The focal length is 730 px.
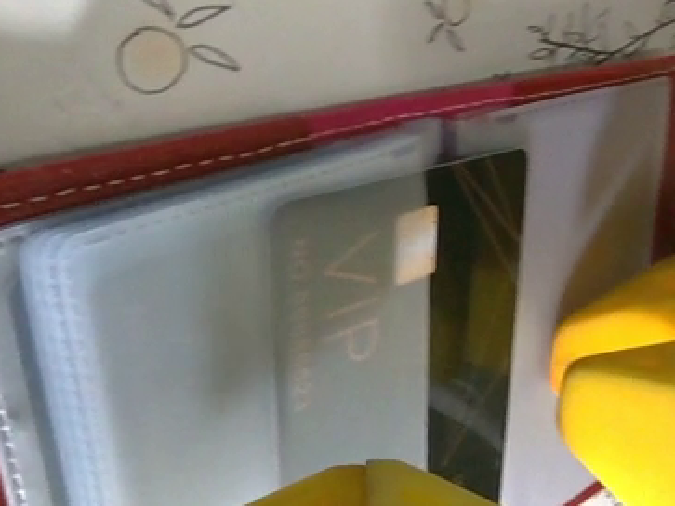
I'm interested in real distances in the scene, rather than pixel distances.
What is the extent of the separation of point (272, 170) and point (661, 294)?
0.09m

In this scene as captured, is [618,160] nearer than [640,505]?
No

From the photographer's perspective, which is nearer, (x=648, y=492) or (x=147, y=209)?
(x=147, y=209)

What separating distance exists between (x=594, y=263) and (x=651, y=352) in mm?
37

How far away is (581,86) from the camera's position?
0.13 m

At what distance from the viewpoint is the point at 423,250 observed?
110 mm

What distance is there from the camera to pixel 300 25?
0.10m

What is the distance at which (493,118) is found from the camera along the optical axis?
0.12 meters

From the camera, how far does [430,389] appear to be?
0.12 m

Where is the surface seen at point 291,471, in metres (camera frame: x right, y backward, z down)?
(-0.007, -0.103, 0.031)

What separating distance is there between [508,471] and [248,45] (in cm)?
10.0

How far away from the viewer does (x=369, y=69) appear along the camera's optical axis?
0.11 meters

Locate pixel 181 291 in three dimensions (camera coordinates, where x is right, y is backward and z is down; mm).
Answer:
(-18, -84, 4)

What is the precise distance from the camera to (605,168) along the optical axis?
0.466ft

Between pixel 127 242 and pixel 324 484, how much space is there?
3.6 centimetres

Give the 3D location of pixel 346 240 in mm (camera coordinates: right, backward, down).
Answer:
(1, -99, -2)

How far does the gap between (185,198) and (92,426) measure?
0.090 feet

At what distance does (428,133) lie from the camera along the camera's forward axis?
0.363 ft

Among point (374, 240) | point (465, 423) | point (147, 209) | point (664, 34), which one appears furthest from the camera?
point (664, 34)

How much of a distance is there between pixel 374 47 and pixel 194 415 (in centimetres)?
5.8

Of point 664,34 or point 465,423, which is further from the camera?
point 664,34

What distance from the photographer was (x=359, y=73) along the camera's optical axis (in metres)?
0.11

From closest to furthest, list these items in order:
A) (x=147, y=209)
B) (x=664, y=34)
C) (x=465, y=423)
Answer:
(x=147, y=209)
(x=465, y=423)
(x=664, y=34)
